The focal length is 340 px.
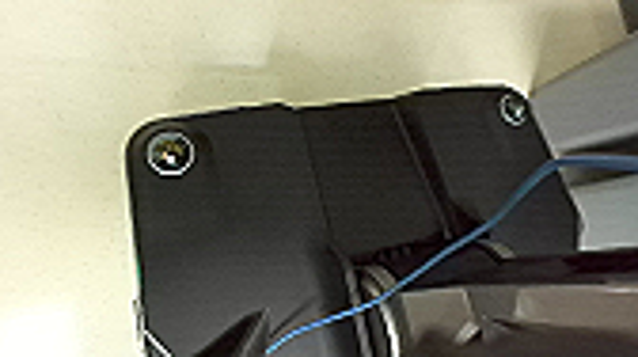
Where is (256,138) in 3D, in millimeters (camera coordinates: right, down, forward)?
(-82, -54, 454)

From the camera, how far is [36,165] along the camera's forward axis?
0.629m

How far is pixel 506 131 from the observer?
1.862 feet

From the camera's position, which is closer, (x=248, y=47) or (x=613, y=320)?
(x=613, y=320)

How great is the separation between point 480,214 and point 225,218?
1.176ft

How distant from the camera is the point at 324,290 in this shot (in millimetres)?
406

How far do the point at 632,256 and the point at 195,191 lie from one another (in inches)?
16.65

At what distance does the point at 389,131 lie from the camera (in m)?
0.556

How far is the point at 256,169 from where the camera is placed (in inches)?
17.43

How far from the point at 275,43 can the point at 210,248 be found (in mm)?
576

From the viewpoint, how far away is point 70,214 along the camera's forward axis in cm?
62.1

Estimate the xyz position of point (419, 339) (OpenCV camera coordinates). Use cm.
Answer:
(9.0, 14.4, 30.9)

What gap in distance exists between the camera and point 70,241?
0.618 meters

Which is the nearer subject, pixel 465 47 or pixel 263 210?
pixel 263 210

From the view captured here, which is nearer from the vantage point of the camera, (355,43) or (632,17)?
(355,43)

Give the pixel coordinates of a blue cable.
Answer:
(453, 244)

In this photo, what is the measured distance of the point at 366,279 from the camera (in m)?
0.371

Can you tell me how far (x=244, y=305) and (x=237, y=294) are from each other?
0.051 ft
